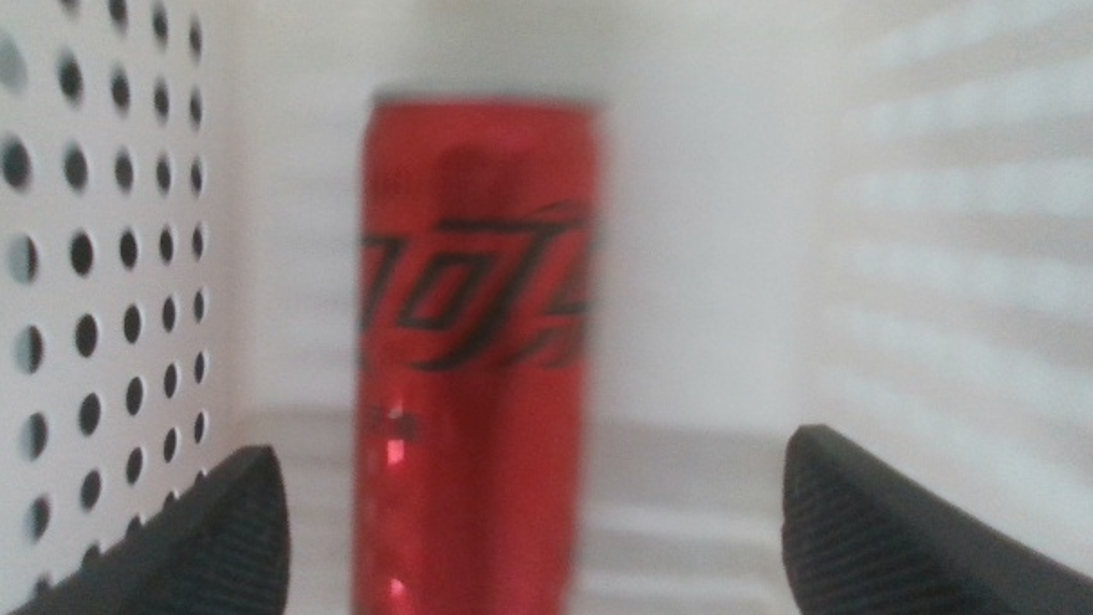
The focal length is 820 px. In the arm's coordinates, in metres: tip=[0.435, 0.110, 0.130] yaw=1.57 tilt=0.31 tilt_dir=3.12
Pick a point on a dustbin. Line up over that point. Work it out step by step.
Dustbin: at (47, 237)
Where the gripper would land: (531, 380)
Error right in the picture ≈ -0.087 m
Error up in the picture ≈ 0.042 m
Picture right, in the arm's axes = (cos(yaw), sin(yaw)) = (cos(1.57), sin(1.57)) = (0.001, 1.000)
Picture up, in the arm's axes = (-sin(yaw), cos(yaw)) = (-1.000, 0.001)
Move = error right × picture right + error up × picture up = -0.087 × (0.001, 1.000) + 0.042 × (-1.000, 0.001) = (-0.042, -0.087) m
New position = tip + move = (0.435, 0.110) + (-0.042, -0.087) = (0.393, 0.023) m
Length of the move = √((-0.042)² + (-0.087)²) = 0.097 m
Lined up to begin with (within 0.02 m)? 0.097 ≥ 0.02, so no
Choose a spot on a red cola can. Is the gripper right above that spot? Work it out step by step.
Red cola can: at (471, 356)
Where the gripper would land: (531, 380)
Error right in the picture ≈ -0.013 m
Error up in the picture ≈ 0.014 m
Picture right, in the arm's axes = (cos(yaw), sin(yaw)) = (cos(1.57), sin(1.57)) = (0.001, 1.000)
Picture up, in the arm's axes = (-sin(yaw), cos(yaw)) = (-1.000, 0.001)
Move = error right × picture right + error up × picture up = -0.013 × (0.001, 1.000) + 0.014 × (-1.000, 0.001) = (-0.014, -0.013) m
New position = tip + move = (0.435, 0.110) + (-0.014, -0.013) = (0.421, 0.097) m
Length of the move = √((-0.014)² + (-0.013)²) = 0.019 m
Lined up (within 0.02 m)? 0.019 < 0.02, so yes
